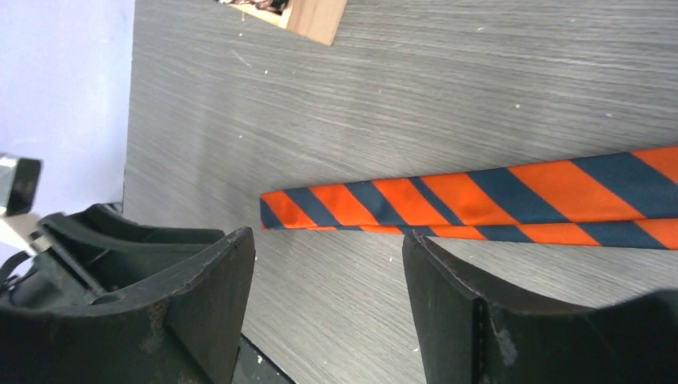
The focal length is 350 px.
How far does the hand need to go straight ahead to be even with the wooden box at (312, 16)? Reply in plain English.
The axial distance from the jaws to the wooden box is 179 millimetres.
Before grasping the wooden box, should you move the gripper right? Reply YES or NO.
NO
